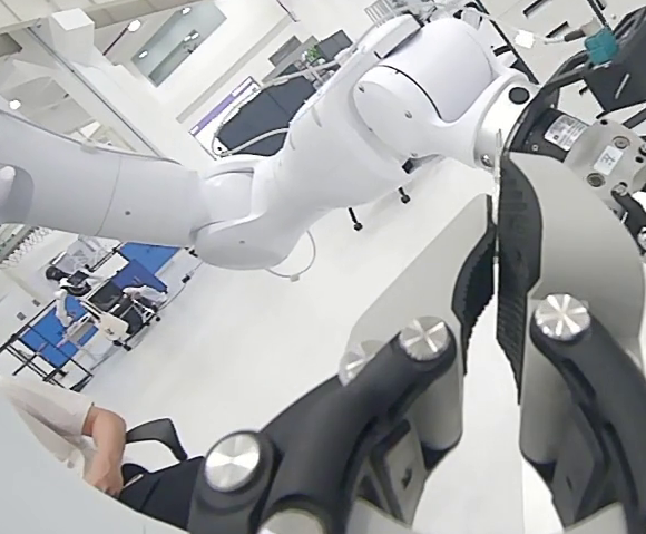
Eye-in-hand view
Give the 3D distance separating the point at (535, 191) and the point at (302, 348).
Answer: 2958 millimeters
From the camera, how far is the point at (535, 191)?
Answer: 102 millimeters
If you measured from the camera, would the point at (399, 446) or the point at (302, 348) be closer?
Answer: The point at (399, 446)
